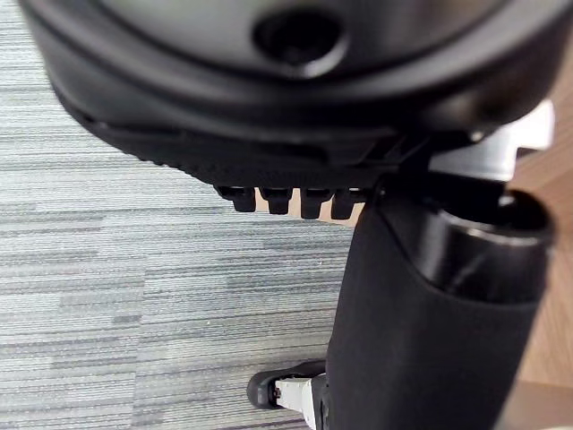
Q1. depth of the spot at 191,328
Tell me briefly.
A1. That's 488 millimeters.

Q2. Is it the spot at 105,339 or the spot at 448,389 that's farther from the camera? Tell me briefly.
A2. I'd go with the spot at 105,339.

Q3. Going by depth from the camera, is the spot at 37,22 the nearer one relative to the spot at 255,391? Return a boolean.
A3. true

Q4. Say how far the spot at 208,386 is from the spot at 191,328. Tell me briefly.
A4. Approximately 103 millimeters.

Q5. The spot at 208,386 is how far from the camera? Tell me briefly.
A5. Roughly 463 millimeters.

